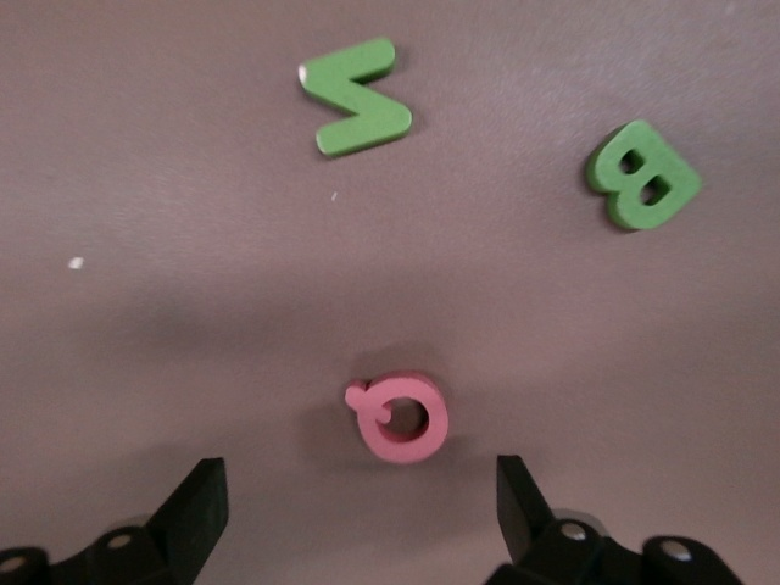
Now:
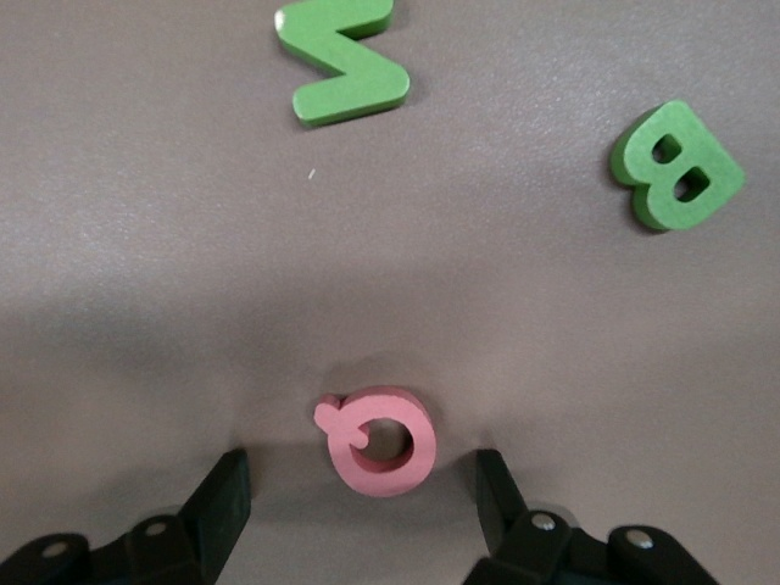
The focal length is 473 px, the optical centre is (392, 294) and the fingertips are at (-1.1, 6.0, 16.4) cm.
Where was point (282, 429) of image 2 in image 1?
[318, 409]
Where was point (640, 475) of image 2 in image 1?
[627, 440]
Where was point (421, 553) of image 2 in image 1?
[439, 511]
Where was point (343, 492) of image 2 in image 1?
[371, 460]
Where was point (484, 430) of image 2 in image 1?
[489, 406]
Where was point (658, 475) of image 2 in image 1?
[643, 440]
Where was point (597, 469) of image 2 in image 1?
[589, 436]
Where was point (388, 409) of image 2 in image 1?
[406, 389]
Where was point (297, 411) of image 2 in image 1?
[331, 393]
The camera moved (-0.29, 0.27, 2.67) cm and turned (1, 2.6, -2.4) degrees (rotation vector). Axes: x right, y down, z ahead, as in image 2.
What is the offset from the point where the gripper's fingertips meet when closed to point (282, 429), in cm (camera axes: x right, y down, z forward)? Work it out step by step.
Same point in image 1: (318, 409)
Lens distortion: small
Corrected for the turn = (318, 409) rotated by (-1, -2.6, 2.4) degrees = (290, 415)
Disparity in y = 415 - 429 = -14 px
Pixels from centre = 415 - 294 = 121 px
Depth = (focal length · move down - pixels from centre · move ahead) / disparity = (473 · 0.27 - 121 · 2.67) / (-14) = (127.71 - 323.07) / (-14) = -195.36 / (-14) = 14.0 cm
Right of the camera = (x - centre x) · depth / focal length = (282 - 392) · 14.0 / 473 = -3.3 cm
Down from the camera = (y - centre y) · depth / focal length = (429 - 294) · 14.0 / 473 = 4.0 cm
Offset = (right, down, depth) - fingertips = (-3.3, 4.0, 14.0) - (-1.1, 6.0, 16.4) = (-2.2, -2.0, -2.4) cm
If I closed now, would that point be between the fingertips? no
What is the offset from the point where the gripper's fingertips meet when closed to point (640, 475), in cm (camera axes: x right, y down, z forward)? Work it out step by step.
Same point in image 1: (627, 440)
Lens distortion: small
Corrected for the turn = (627, 440) rotated by (-1, -2.6, 2.4) degrees = (596, 455)
Disparity in x = 596 - 640 = -44 px
Pixels from centre = 596 - 392 = 204 px
Depth = (focal length · move right - pixels from centre · move ahead) / disparity = (473 · (-0.29) - 204 · 2.67) / (-44) = (-137.17 - 544.68) / (-44) = -681.85 / (-44) = 15.5 cm
Right of the camera = (x - centre x) · depth / focal length = (640 - 392) · 15.5 / 473 = 8.1 cm
Down from the camera = (y - centre y) · depth / focal length = (475 - 294) · 15.5 / 473 = 5.9 cm
Offset = (right, down, depth) - fingertips = (8.1, 5.9, 15.5) - (-1.1, 6.0, 16.4) = (9.2, -0.1, -0.9) cm
If I closed now, would that point be between the fingertips? no
